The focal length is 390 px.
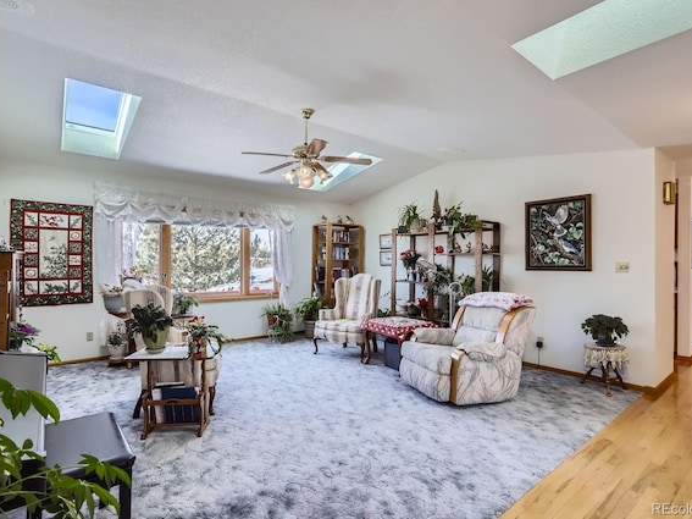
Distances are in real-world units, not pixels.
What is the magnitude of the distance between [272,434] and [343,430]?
1.71 ft

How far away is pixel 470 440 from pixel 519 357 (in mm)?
1155

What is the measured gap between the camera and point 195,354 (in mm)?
2926

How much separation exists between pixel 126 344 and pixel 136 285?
29.2 inches

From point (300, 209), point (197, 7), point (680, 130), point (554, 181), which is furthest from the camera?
point (300, 209)

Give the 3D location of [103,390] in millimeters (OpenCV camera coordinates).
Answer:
(-2342, 1258, 3750)

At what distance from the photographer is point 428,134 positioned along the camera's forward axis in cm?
403

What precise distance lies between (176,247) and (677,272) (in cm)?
662

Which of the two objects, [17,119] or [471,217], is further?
[471,217]

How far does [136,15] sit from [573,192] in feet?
14.1

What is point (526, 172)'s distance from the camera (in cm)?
473

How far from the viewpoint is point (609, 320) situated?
3826mm

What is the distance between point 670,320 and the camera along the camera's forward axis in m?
4.17

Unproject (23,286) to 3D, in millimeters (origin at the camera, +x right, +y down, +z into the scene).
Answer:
(-3585, 298, 4313)

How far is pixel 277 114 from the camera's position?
3729mm

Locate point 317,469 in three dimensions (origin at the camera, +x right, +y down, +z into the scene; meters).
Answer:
(-0.17, 1.28, 2.39)

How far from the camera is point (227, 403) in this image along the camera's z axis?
345cm

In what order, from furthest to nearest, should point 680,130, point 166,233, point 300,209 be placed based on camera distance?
point 300,209, point 166,233, point 680,130

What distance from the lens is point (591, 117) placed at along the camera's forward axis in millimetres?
3217

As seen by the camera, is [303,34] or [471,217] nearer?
[303,34]

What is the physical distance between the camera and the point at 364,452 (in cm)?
261

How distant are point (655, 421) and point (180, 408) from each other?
3683mm

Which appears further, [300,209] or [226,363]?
[300,209]
